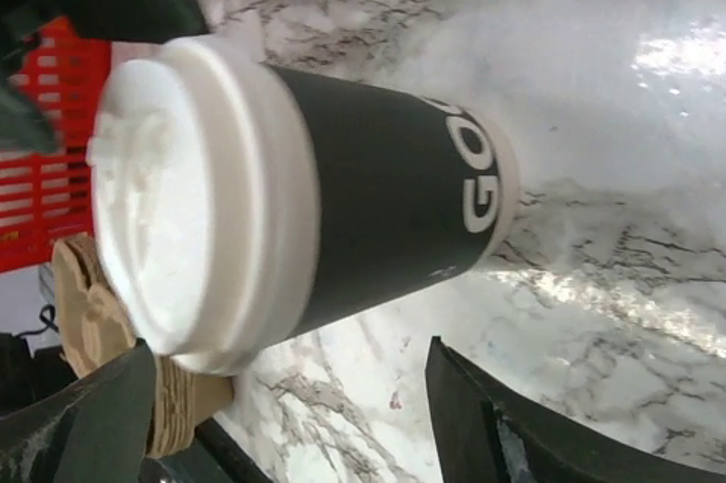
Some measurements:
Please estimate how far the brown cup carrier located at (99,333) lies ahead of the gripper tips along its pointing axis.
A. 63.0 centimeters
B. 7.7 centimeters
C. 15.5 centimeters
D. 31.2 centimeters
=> C
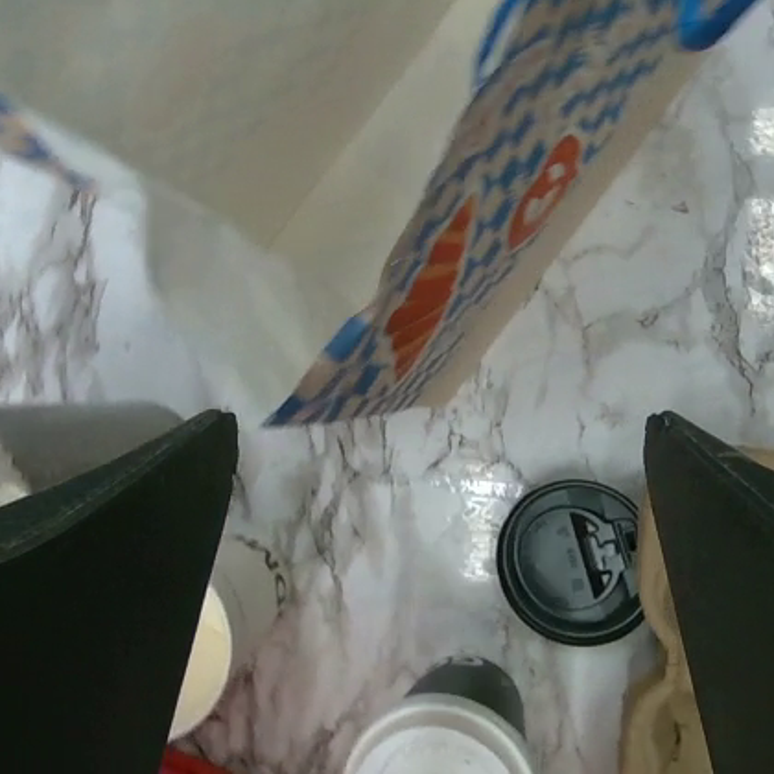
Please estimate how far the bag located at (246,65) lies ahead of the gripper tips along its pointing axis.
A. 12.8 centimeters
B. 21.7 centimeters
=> B
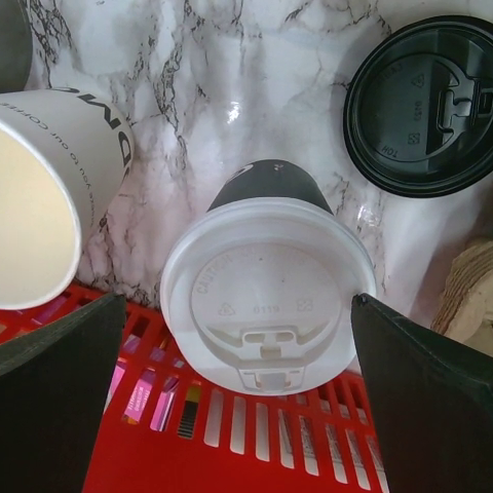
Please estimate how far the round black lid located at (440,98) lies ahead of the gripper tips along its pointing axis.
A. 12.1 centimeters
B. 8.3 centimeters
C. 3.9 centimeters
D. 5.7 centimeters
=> A
